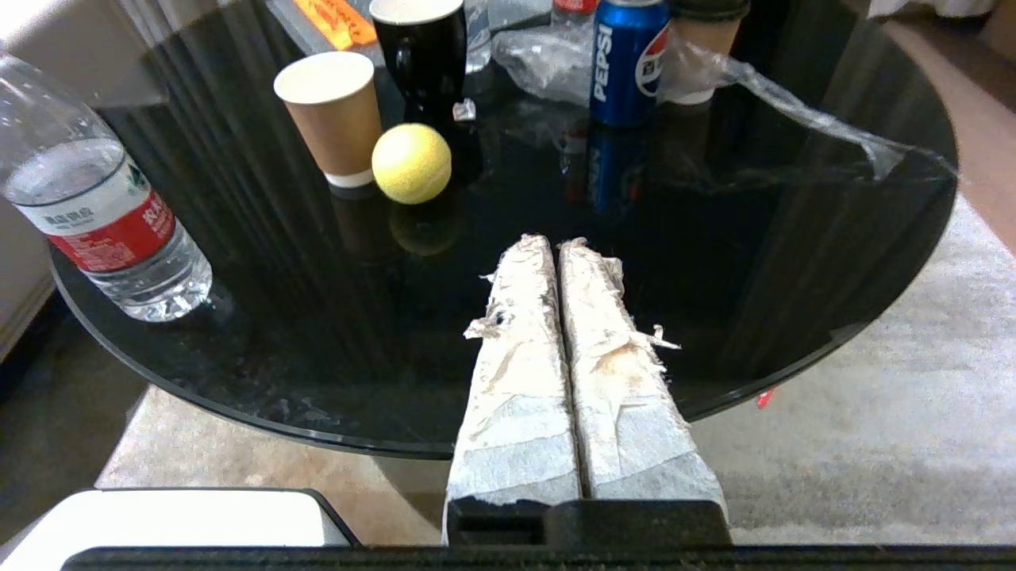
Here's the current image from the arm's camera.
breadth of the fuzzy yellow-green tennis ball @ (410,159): 6 cm
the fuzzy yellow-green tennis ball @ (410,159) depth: 41 cm
